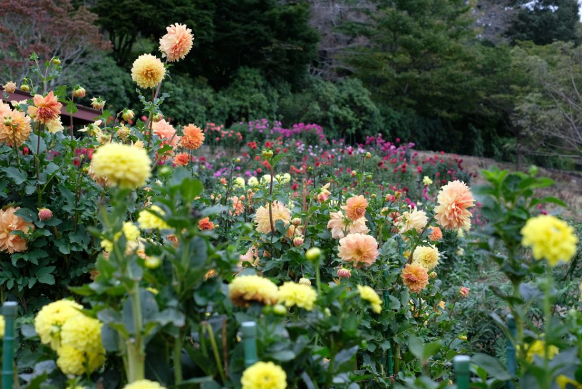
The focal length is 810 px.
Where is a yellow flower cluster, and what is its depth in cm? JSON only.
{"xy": [71, 336], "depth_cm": 147.2}
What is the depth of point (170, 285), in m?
1.495
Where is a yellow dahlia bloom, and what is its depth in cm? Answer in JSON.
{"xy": [121, 165], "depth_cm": 136.3}
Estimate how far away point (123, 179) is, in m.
1.376
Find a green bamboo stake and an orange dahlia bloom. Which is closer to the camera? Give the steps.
Green bamboo stake: pixel (249, 342), depth ≈ 142.8 cm
Orange dahlia bloom: pixel (454, 205), depth ≈ 226.0 cm
Compare the depths: 142.8 < 226.0
Closer: green bamboo stake
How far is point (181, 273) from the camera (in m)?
1.468
